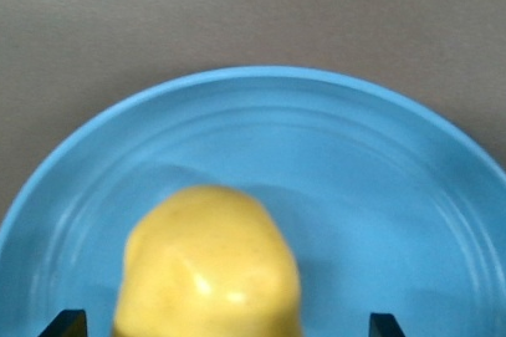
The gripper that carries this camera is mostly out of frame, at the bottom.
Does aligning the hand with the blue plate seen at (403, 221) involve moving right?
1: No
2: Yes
2
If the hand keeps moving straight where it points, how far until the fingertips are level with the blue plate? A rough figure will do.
1 centimeter
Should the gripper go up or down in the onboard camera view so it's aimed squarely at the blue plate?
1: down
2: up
2
